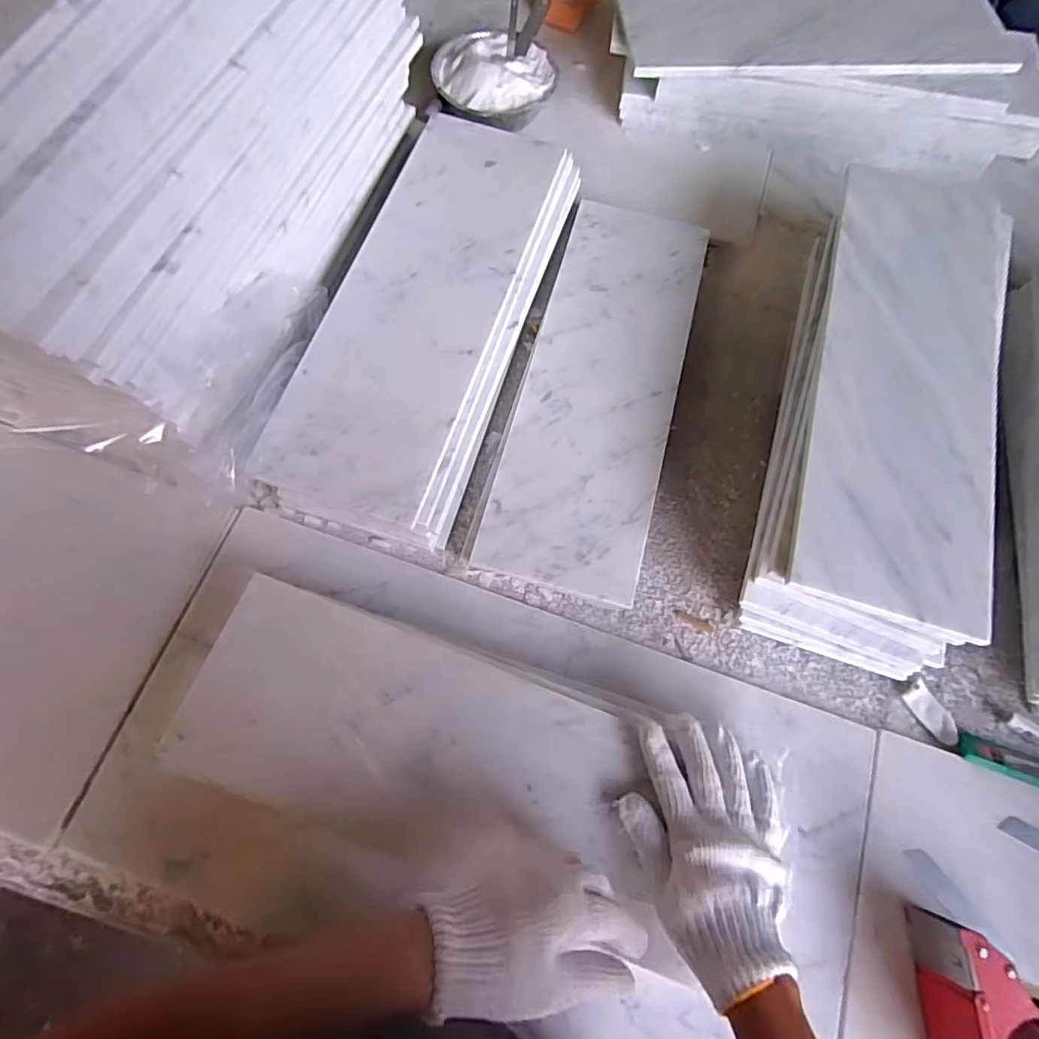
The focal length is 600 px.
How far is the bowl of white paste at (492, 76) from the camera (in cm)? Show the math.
Endpoints: (430, 75), (557, 75)
Real size ≈ 15.5 cm
Size in the image = 557 - 430 = 127 px
Distance = focal length * real size / size in the image = 600 * 15.5 / 127 = 73.2 cm
